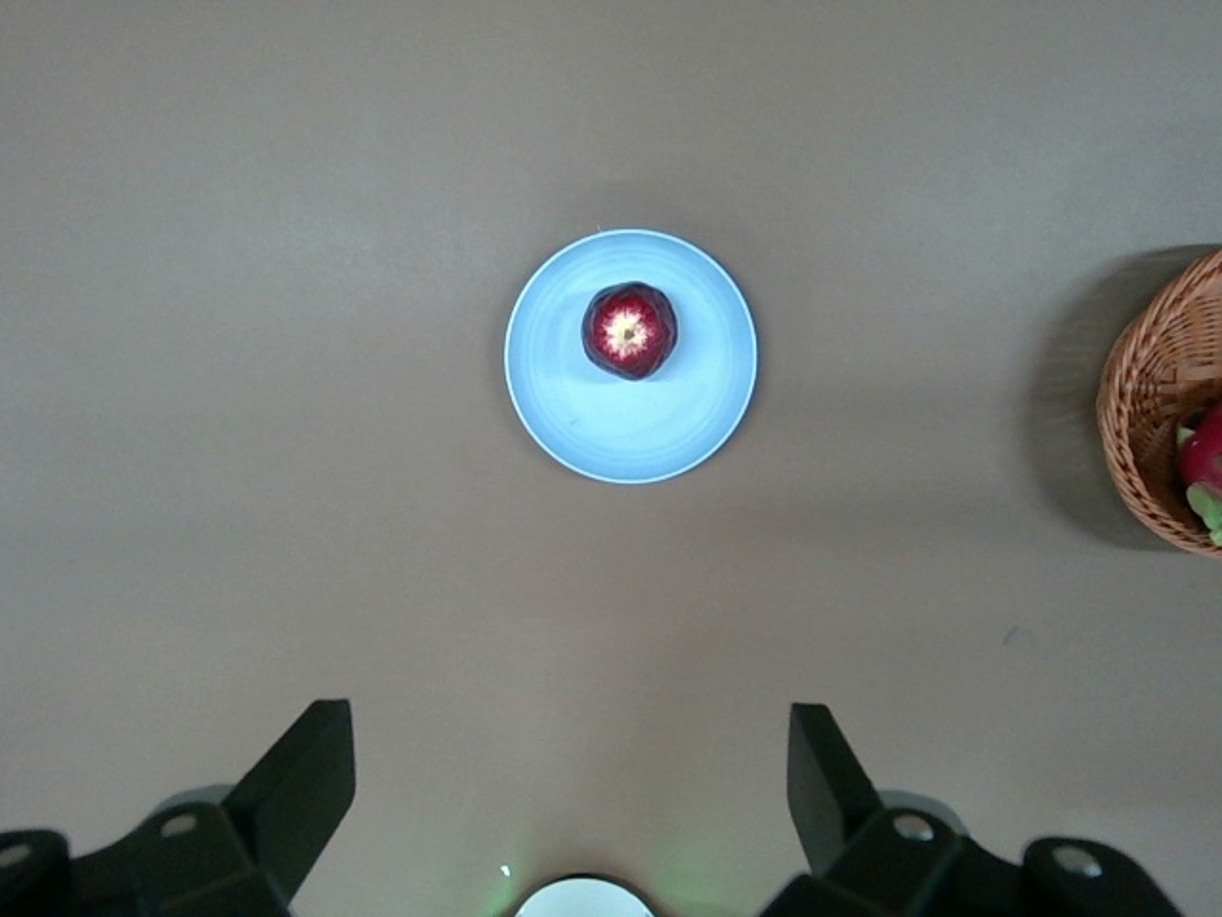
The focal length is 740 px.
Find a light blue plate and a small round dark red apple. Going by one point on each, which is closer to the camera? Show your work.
Light blue plate: pixel (621, 430), depth ≈ 61.7 cm
Small round dark red apple: pixel (631, 329), depth ≈ 52.0 cm
Comparison: 52.0 < 61.7
Closer: small round dark red apple
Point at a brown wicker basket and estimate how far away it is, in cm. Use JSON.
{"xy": [1165, 363], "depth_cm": 57.8}
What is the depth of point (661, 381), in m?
0.608
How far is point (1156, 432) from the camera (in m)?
0.595
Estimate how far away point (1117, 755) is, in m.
0.677
